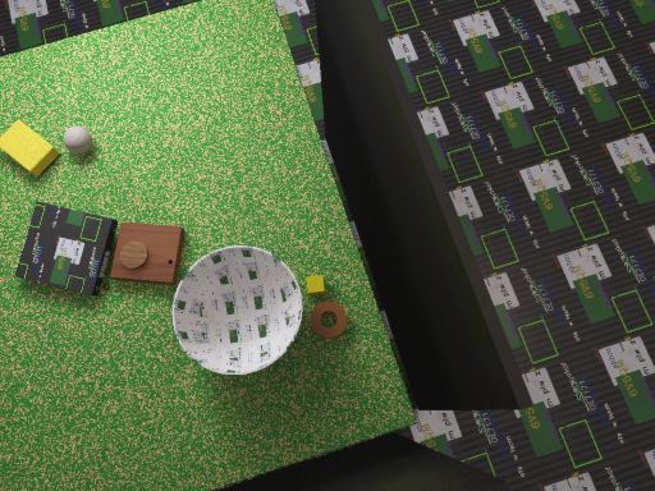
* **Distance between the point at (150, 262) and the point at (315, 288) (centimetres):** 32.6
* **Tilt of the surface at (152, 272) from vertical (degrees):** 89
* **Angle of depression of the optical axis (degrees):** 74
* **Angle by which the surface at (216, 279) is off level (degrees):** 50
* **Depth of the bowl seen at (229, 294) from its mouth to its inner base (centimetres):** 10.4
